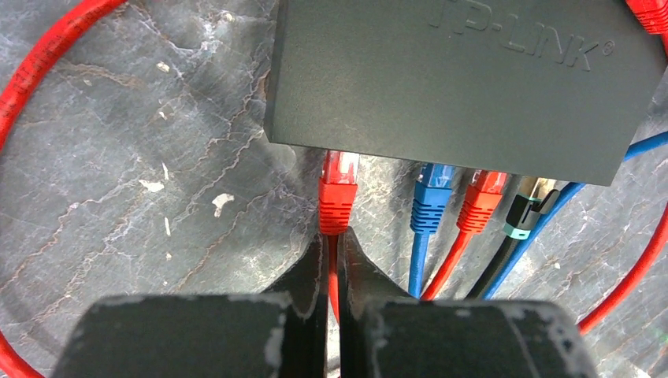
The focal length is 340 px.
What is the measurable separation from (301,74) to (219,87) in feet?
0.116

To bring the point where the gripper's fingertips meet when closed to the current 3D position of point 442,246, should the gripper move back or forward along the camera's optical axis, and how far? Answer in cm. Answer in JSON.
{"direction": "forward", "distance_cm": 2.6}

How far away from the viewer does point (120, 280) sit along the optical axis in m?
0.134

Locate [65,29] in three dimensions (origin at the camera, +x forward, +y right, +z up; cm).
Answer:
(10.0, -8.1, 4.7)

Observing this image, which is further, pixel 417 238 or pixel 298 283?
pixel 417 238

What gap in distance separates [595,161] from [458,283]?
0.291 ft

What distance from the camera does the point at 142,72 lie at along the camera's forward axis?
0.111 meters

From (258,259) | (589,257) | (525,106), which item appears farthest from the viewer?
(589,257)

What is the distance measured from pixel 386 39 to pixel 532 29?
0.175 feet

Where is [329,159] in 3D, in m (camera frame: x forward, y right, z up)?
(0.125, -0.004, 0.011)

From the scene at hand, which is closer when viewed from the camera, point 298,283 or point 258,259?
point 298,283

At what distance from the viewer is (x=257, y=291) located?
0.505 ft

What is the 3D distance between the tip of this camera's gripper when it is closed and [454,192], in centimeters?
6.2

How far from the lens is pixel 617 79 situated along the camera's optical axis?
0.432 feet

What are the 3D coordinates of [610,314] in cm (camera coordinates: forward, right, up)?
(24.5, 19.6, -9.0)

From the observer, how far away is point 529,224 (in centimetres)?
16.9

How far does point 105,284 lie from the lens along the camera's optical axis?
0.133 metres

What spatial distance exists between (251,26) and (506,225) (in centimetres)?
14.9

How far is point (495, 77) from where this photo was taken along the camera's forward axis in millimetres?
118

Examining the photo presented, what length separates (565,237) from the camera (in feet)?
0.658

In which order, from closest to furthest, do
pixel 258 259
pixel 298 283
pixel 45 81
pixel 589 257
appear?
pixel 298 283 < pixel 45 81 < pixel 258 259 < pixel 589 257

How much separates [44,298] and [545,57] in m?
0.205

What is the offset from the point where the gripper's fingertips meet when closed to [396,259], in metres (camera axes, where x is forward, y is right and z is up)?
(0.021, 0.030, -0.016)

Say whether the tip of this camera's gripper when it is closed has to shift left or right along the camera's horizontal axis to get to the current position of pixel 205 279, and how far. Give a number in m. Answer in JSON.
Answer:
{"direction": "left", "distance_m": 0.055}

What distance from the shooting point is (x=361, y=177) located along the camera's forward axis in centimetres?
14.8

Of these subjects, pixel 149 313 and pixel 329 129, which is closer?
pixel 149 313
